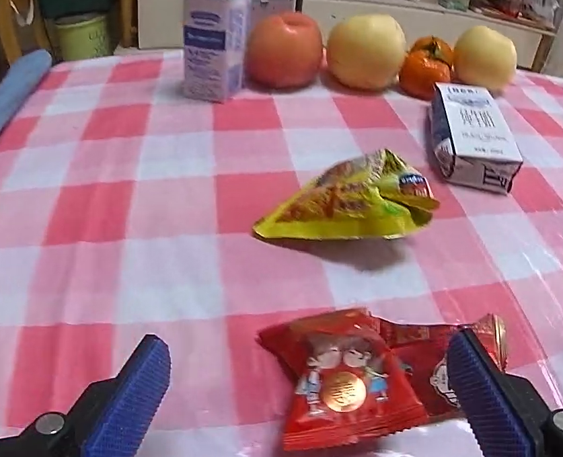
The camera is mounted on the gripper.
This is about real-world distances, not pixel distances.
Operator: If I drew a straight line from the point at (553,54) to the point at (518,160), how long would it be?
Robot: around 1765 mm
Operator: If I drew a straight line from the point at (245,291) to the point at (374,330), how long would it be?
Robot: around 73 mm
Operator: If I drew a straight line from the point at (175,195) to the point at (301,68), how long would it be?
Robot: around 182 mm
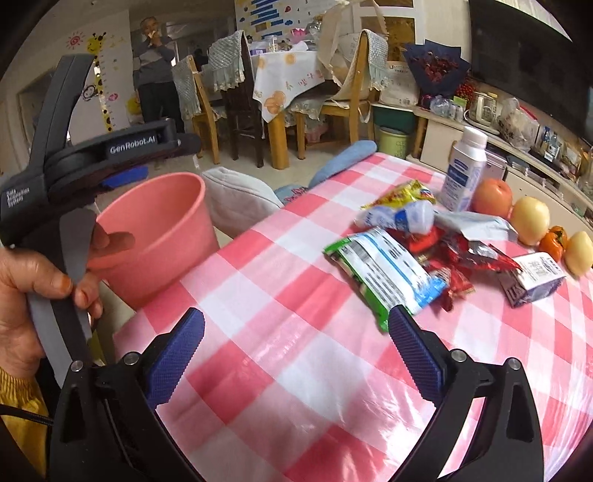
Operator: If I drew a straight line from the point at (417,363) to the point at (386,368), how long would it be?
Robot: around 100 mm
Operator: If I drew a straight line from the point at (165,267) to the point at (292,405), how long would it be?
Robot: around 189 mm
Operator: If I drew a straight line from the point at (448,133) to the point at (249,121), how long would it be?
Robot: around 1329 mm
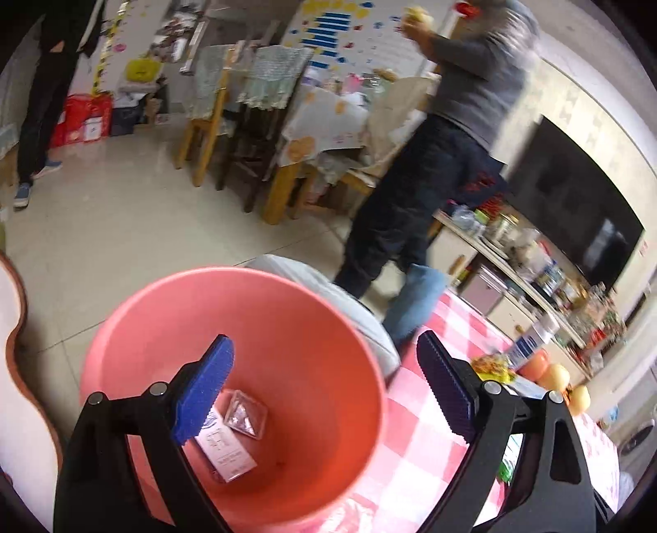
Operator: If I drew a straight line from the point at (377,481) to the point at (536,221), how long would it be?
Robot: around 1759 mm
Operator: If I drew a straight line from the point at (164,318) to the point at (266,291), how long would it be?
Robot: around 99 mm
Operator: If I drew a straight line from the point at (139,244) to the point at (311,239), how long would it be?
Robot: around 906 mm
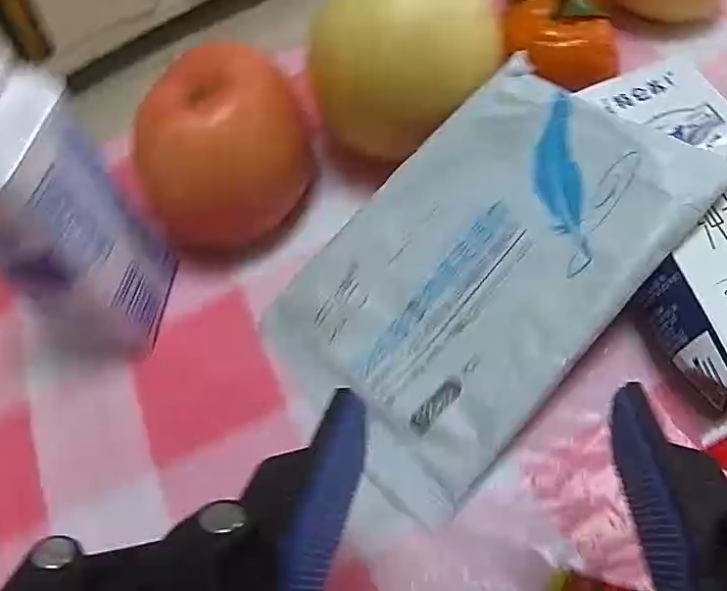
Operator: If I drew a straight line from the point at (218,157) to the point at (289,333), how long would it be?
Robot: around 67 mm
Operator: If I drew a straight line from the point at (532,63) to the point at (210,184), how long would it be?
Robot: around 132 mm
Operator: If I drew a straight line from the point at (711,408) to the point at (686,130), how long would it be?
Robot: around 96 mm
